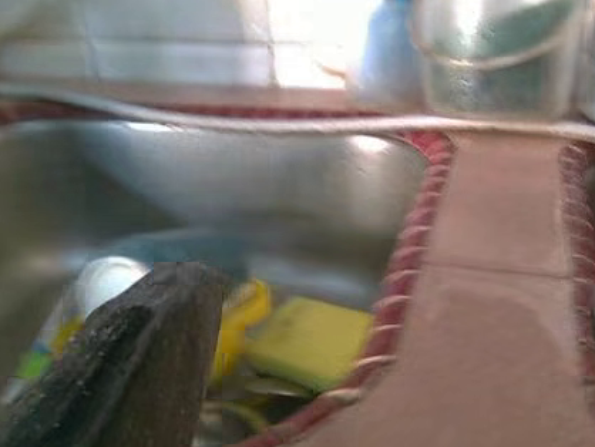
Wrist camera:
Query: Of pixel column 507, row 342 and pixel column 480, row 275, which lies nearer to the camera?
Result: Pixel column 507, row 342.
Query: Pixel column 224, row 144 vs pixel column 380, row 19: is the first one nearer the camera?
Result: No.
Query: Which one is deeper in the image, pixel column 14, row 150 or pixel column 585, row 298?
Result: Pixel column 14, row 150.
Query: Give me the depth of pixel column 372, row 84.
Result: ~0.424 metres.
